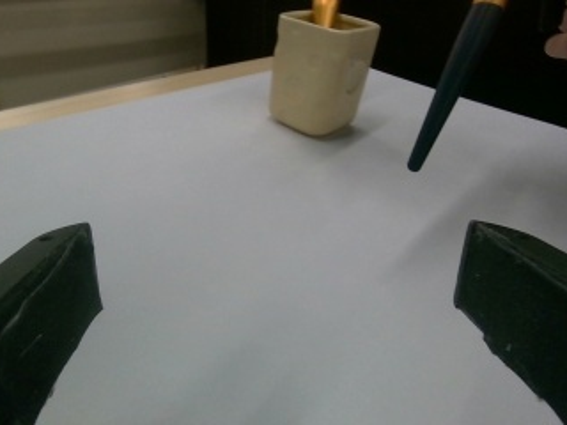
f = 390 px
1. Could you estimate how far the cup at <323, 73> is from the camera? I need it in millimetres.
366 millimetres from the camera.
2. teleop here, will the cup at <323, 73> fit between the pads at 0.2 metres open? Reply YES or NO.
YES
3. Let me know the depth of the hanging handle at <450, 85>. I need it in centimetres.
That's 22.1 centimetres.
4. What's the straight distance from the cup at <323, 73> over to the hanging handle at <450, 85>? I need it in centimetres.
Looks like 16.2 centimetres.
